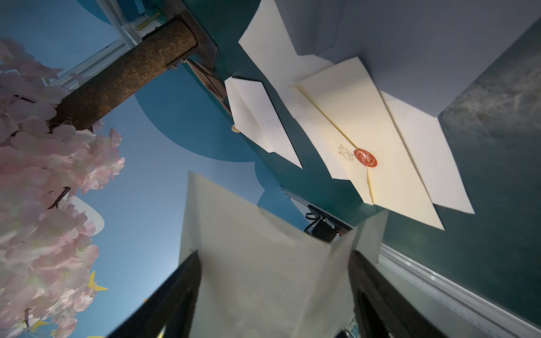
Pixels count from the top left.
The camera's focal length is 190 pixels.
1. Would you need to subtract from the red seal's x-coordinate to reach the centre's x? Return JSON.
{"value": "yes"}
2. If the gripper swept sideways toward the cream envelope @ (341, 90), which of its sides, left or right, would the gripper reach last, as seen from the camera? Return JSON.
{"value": "right"}
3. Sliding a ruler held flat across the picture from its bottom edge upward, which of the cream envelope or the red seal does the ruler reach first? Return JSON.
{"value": "the red seal"}
